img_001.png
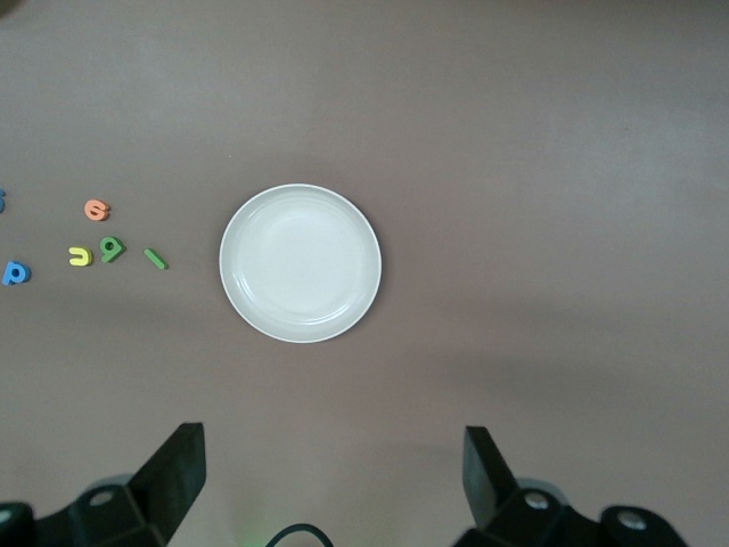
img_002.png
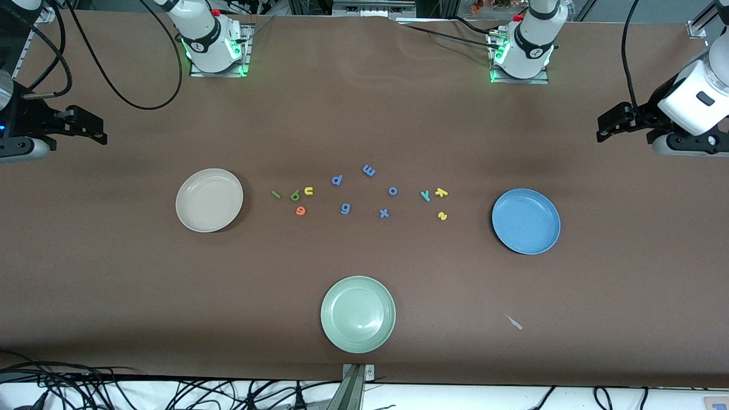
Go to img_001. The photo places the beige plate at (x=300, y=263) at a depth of 565 mm.
